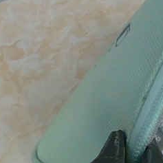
Depth of the surface at 31,15 minus depth of the lid at 159,55?
A. 0.48 m
B. 0.34 m
C. 0.97 m
D. 0.68 m
B

How much further from the lens than the surface at 102,135 is the surface at 43,97?
A. 2.55 m
B. 0.56 m
C. 0.26 m
D. 1.20 m
C

Could you check which is nearer to the camera, the surface at 40,121 or the surface at 120,96?
A. the surface at 120,96
B. the surface at 40,121
A

How far away does the surface at 7,133 sit from the point where this was shot?
A. 0.06 m
B. 0.21 m
C. 0.11 m
D. 0.41 m
D

